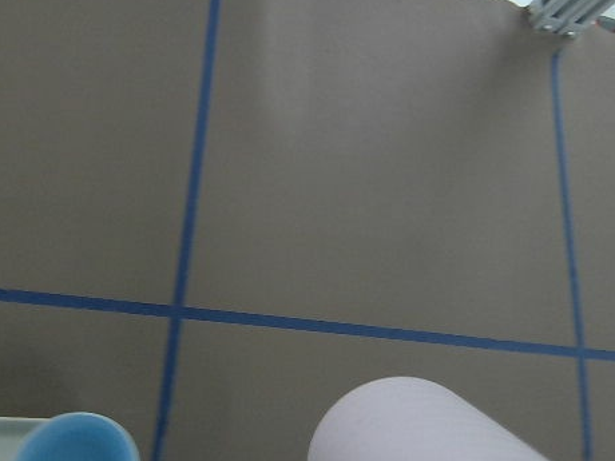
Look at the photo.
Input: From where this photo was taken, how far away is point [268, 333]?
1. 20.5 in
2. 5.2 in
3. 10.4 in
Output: 1. 20.5 in
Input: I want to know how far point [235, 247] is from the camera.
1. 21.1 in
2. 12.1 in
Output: 1. 21.1 in
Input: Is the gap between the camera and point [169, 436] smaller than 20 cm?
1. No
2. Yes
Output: 1. No
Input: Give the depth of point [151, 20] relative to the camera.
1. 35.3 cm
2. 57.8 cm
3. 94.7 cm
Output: 2. 57.8 cm
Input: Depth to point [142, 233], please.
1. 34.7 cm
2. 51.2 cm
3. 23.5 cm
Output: 2. 51.2 cm
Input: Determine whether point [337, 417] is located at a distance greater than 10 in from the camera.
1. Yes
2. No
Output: 2. No
